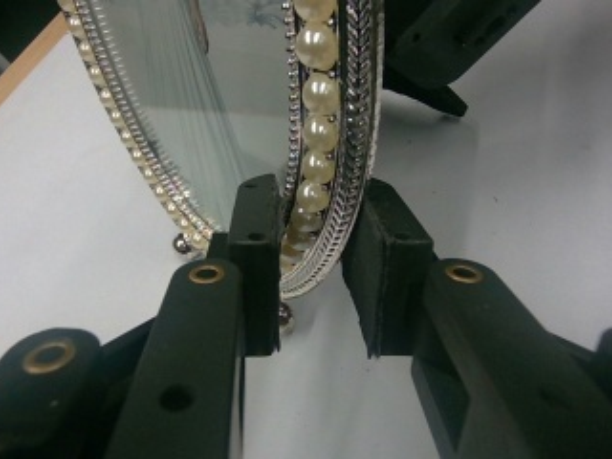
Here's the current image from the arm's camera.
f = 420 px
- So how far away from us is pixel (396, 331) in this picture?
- ~8.5 centimeters.
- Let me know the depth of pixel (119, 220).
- ~20.2 centimeters.
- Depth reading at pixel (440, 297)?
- ~7.0 centimeters.
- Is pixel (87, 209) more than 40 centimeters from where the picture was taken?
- No.
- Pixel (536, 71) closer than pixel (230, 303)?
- No.
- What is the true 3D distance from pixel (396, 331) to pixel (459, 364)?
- ~2.5 centimeters.
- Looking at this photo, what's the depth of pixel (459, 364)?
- ~6.1 centimeters.
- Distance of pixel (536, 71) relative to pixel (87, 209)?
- ~22.3 centimeters.
